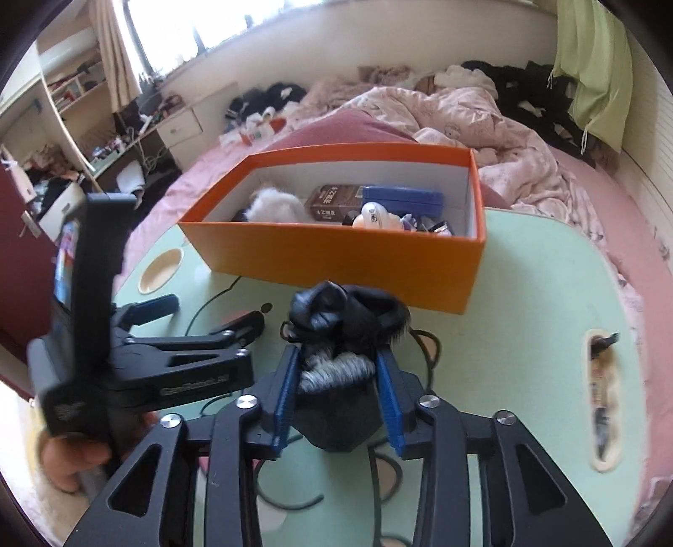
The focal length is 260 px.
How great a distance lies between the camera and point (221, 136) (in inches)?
43.83

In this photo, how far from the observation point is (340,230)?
13.7 cm

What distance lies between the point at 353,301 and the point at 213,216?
197 millimetres

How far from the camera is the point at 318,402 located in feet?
0.317

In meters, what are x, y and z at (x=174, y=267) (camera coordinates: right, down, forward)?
(-0.196, -0.021, 0.270)

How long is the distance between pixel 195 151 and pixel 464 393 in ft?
5.272

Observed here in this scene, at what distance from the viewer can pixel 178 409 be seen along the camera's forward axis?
151 millimetres

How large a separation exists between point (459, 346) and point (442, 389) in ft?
0.101

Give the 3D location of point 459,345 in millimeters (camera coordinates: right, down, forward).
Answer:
(79, 38, 150)

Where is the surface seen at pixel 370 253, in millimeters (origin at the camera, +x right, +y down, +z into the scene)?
(19, -18, 143)

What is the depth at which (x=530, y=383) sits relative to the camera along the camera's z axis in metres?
0.119

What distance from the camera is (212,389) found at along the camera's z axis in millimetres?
113

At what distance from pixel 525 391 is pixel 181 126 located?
164.3 centimetres

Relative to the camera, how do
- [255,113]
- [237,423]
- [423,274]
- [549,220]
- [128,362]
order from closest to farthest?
[237,423], [128,362], [423,274], [549,220], [255,113]

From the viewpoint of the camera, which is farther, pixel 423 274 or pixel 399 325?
pixel 423 274

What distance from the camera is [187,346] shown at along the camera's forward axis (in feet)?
0.426

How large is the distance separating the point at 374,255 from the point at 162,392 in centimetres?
13.2

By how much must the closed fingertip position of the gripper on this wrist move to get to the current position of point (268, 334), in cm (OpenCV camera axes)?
(-5.1, -0.1, 5.3)

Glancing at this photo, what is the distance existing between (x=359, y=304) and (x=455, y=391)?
8.2cm

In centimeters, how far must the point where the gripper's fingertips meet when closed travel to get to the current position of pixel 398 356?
4.6

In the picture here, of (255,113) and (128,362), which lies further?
(255,113)

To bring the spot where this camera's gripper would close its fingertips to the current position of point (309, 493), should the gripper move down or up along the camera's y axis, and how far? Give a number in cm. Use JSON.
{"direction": "down", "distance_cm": 7.7}

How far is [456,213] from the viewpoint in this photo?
0.218 m

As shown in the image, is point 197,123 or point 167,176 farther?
point 167,176

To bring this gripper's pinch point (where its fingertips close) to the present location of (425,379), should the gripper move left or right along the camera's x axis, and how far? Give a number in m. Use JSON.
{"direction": "right", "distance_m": 0.051}

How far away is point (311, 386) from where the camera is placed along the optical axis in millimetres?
96

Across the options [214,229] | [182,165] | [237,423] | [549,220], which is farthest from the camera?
[182,165]
